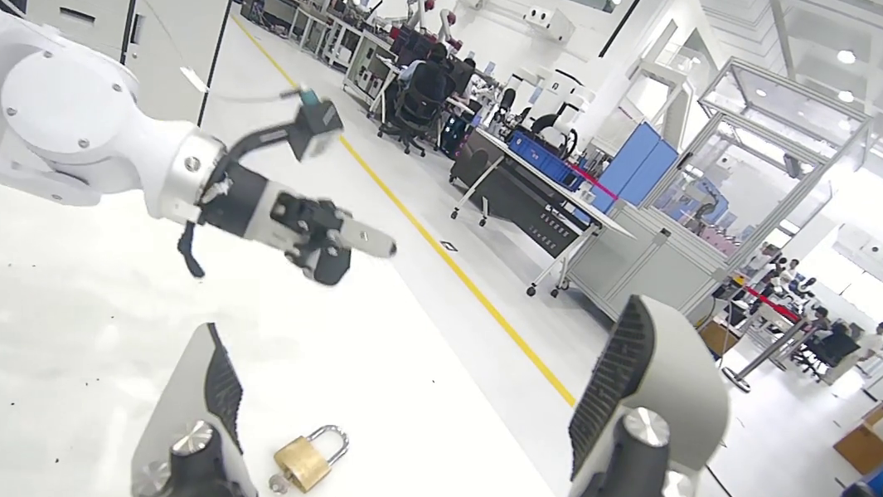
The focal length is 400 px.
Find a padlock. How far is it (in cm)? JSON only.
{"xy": [302, 463], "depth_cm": 35.8}
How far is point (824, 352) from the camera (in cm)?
461.0
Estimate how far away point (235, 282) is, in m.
0.529
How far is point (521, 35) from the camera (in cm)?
592.6
